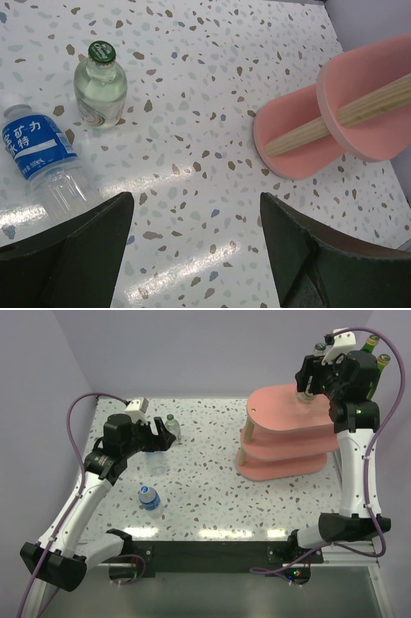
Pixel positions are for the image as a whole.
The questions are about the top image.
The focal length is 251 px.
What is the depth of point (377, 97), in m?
0.291
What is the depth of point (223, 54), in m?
0.547
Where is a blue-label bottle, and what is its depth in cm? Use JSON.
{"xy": [42, 151], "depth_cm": 30.7}
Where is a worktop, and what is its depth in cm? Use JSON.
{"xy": [192, 97], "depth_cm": 48.7}
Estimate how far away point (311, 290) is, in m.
0.077
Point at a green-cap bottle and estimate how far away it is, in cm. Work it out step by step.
Location: (99, 90)
Opposite edges: (74, 87), (126, 81)
Apparent size = √((126 − 74)² + (87 − 81)²) = 52 px
Actual size ≈ 6.1 cm
Distance from the camera = focal length × actual size / apparent size = 251 × 6.1 / 52 = 29.4 cm
